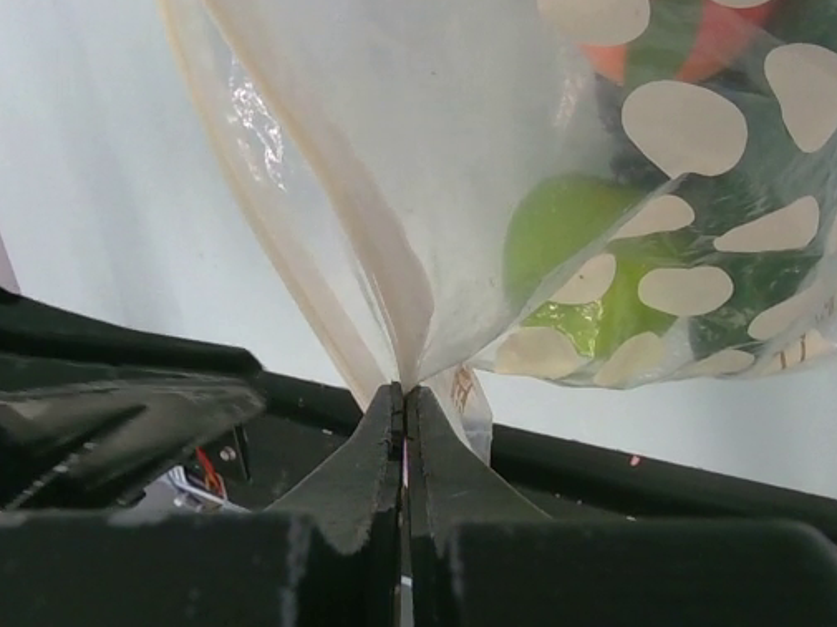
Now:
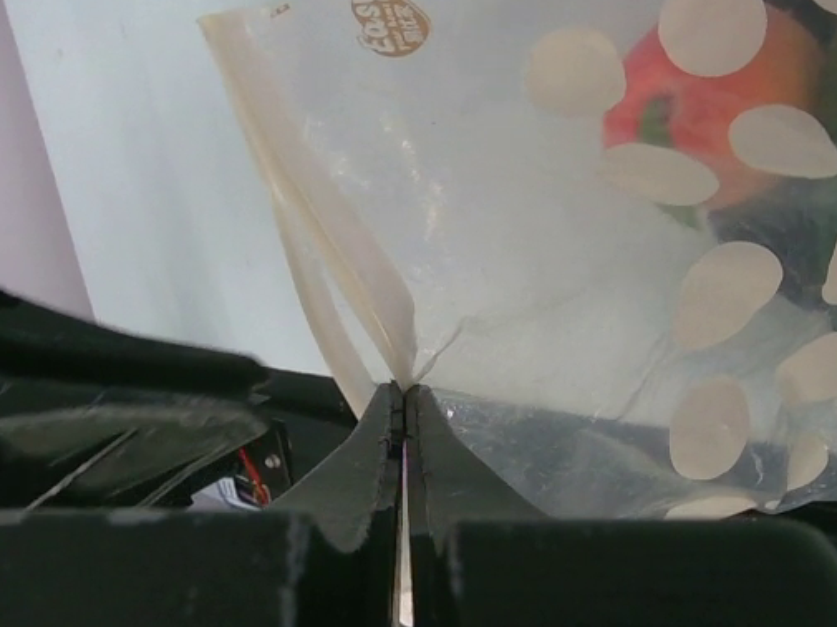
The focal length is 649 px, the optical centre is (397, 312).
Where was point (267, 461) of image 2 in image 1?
[222, 454]
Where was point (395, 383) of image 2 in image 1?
on the gripper
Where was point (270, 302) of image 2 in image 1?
[224, 292]
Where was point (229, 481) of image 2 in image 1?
[179, 468]
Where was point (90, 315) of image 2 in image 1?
[12, 280]
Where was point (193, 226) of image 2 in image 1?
[135, 204]
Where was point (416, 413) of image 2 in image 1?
on the gripper
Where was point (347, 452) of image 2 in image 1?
on the gripper
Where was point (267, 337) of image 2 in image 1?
[219, 326]
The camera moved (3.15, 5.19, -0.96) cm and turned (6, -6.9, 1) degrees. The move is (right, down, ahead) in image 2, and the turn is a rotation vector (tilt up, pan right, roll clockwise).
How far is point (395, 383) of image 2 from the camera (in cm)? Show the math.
Match in image 1: it moves with the camera, so can't triangulate
Depth ≈ 14.1 cm
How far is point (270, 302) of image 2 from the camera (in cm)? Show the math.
Match in image 1: (224, 292)
Lens distortion: small
Corrected for the turn = (224, 292) rotated by (-6, 6.9, -1) degrees = (306, 362)
Shift in y = 362 - 302 = 60 px
Pixels from centre = 362 - 312 = 50 px
Depth = (focal length · move down - pixels from centre · move ahead) / shift = (649 · 5.19 - 50 · (-0.96)) / 60 = (3368.31 - (-48)) / 60 = 3416.31 / 60 = 56.9 cm
